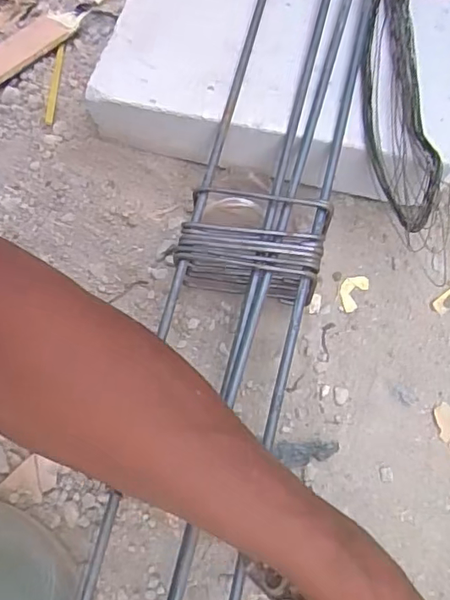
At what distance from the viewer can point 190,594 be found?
0.434m

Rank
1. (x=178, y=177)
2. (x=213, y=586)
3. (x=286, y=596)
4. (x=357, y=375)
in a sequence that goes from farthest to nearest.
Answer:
(x=178, y=177), (x=357, y=375), (x=213, y=586), (x=286, y=596)

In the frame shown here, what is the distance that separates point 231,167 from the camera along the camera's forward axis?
1.741 ft

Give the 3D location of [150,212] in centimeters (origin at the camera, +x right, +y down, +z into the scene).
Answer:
(-7.7, -9.1, 55.0)

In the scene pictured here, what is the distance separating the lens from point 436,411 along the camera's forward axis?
473 millimetres

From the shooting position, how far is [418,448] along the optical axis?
464 millimetres

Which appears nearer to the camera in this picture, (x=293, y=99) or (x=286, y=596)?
(x=286, y=596)

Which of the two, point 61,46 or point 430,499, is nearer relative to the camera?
point 430,499

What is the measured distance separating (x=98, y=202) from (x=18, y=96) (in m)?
0.168

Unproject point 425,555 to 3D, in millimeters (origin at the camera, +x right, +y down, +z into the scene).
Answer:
(163, 208, 436)

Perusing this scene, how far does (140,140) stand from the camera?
0.548 metres

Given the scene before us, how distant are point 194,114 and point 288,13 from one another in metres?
0.143

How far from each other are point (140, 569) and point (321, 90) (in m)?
0.442

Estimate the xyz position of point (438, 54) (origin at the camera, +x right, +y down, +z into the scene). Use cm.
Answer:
(19.0, -21.9, 47.3)

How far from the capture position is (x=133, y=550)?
0.446 m

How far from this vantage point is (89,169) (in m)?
0.559

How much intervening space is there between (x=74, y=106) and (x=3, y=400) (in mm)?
439

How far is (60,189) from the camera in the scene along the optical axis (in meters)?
0.551

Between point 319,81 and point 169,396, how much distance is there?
353 mm

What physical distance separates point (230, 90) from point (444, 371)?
32.2 cm

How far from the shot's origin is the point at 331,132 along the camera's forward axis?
0.469 m

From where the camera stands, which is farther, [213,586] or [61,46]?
[61,46]

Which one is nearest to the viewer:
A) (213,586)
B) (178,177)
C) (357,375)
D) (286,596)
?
(286,596)
